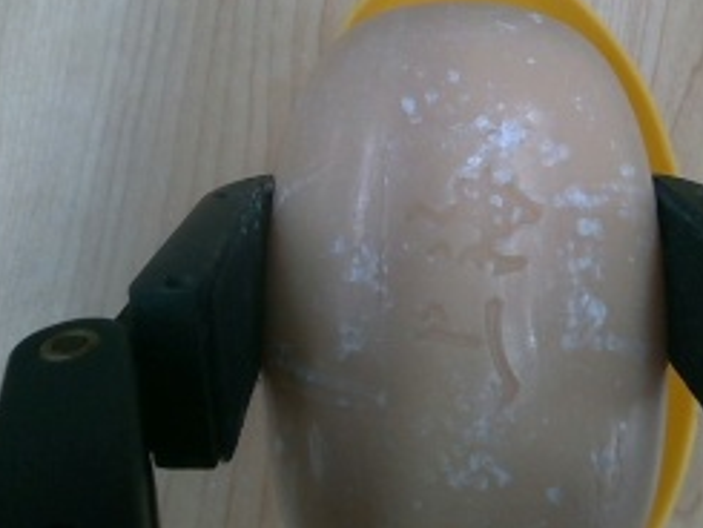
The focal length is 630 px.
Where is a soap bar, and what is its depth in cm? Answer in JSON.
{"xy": [463, 342], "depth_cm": 6.8}
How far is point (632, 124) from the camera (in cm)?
8.2
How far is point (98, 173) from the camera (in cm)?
16.7
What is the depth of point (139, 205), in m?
0.166
